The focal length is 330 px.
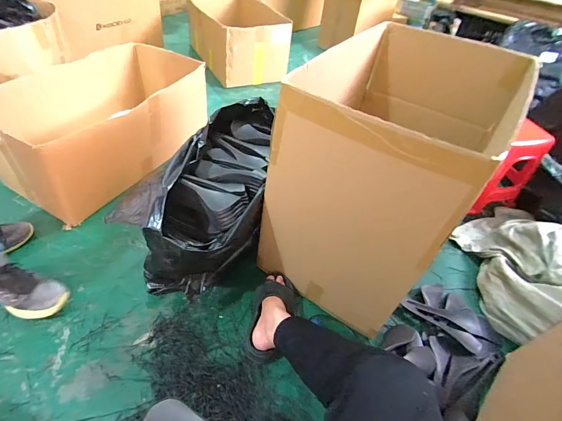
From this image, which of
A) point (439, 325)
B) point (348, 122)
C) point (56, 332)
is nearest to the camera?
point (348, 122)

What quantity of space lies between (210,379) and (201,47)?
76.87 inches

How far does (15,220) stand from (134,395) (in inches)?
29.58

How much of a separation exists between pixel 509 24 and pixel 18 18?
2.433 meters

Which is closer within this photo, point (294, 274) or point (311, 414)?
point (311, 414)

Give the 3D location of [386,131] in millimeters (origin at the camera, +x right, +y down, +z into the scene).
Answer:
(173, -132, 571)

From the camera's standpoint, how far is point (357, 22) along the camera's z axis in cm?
221.3

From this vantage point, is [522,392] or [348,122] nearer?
[348,122]

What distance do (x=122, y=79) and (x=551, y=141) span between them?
1.714 meters

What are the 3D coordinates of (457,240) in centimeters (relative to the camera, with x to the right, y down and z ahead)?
(63.0, 11.3, 123.6)

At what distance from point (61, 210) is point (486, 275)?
140.6 centimetres

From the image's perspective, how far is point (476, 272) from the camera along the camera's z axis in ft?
3.715

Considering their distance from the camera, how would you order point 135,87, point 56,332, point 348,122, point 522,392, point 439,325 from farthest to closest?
1. point 135,87
2. point 439,325
3. point 56,332
4. point 522,392
5. point 348,122

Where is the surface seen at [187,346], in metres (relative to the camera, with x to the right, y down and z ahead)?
(-0.246, 0.357, 0.820)

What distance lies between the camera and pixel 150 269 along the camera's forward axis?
0.952 m

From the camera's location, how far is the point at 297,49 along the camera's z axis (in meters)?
2.474

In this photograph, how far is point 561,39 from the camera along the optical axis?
1777mm

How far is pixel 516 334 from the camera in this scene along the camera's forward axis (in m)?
0.954

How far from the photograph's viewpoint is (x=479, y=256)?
1167mm

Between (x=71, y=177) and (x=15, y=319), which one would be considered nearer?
(x=15, y=319)

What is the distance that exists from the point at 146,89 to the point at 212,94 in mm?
367

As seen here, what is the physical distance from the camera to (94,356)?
30.60 inches

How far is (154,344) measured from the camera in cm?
81.8
